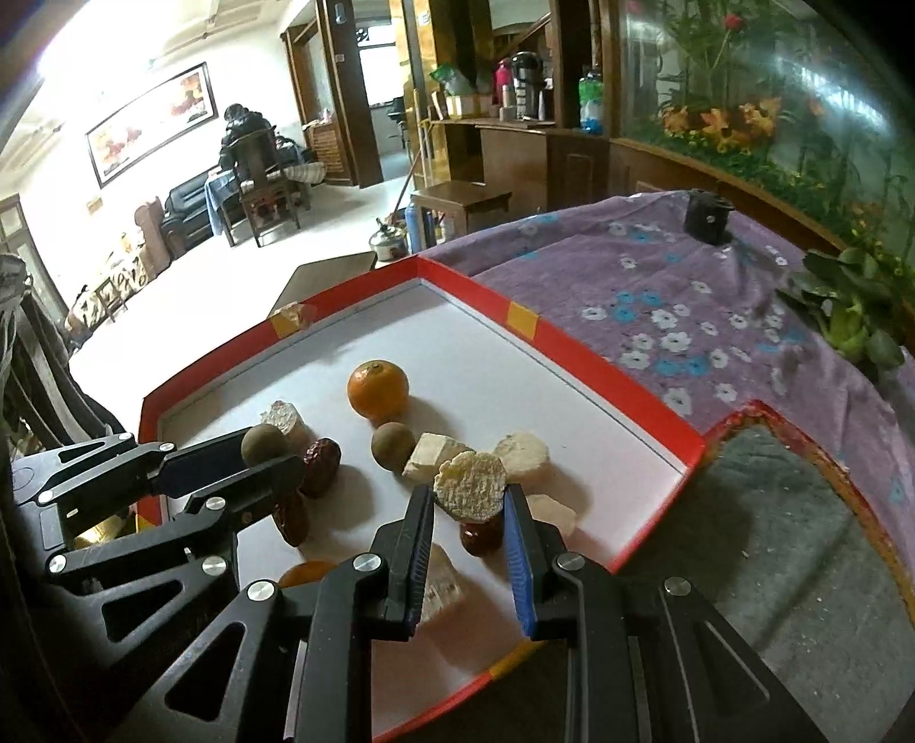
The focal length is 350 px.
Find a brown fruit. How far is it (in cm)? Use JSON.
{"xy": [392, 442], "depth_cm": 15.7}
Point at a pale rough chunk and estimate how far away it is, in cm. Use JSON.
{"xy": [468, 486], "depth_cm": 11.6}
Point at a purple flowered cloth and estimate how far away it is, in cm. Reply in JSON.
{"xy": [687, 315], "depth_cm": 24.9}
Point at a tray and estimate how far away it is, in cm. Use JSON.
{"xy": [490, 370], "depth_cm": 21.5}
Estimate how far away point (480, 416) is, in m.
0.191
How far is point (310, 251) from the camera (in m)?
2.114
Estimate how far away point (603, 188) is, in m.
1.173
